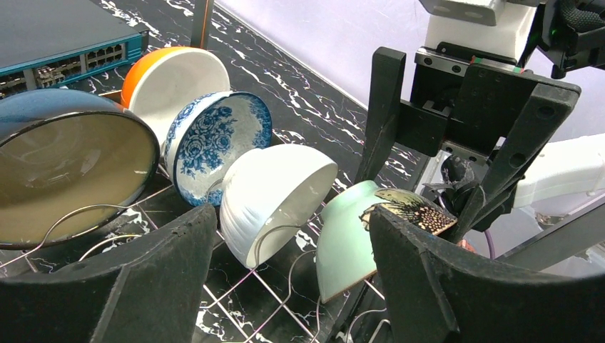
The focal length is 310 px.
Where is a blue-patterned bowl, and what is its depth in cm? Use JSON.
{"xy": [221, 125], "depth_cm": 33.1}
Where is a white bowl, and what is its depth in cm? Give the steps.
Location: (278, 181)
Edge pixels: (226, 242), (310, 147)
Size in the image = sqrt((310 - 226)^2 + (242 - 147)^2) = 127 px
Physical size: about 10.2 cm
Depth = focal length * physical size / size in the image = 310 * 10.2 / 127 = 24.9 cm
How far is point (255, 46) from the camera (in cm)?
66.1
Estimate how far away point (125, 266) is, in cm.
7.5
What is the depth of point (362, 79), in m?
0.698
